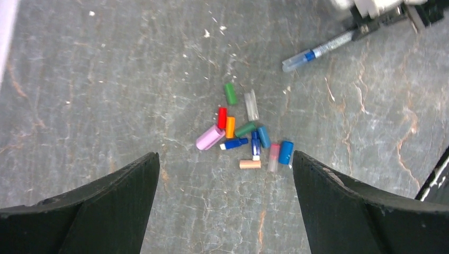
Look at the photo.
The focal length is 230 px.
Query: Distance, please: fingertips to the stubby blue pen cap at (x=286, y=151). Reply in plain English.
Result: From the end effector fingertips to the stubby blue pen cap at (x=286, y=151) it is 18.6 cm.
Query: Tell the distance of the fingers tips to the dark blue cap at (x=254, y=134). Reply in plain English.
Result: Straight-line range from the fingertips to the dark blue cap at (x=254, y=134): 18.3 cm.
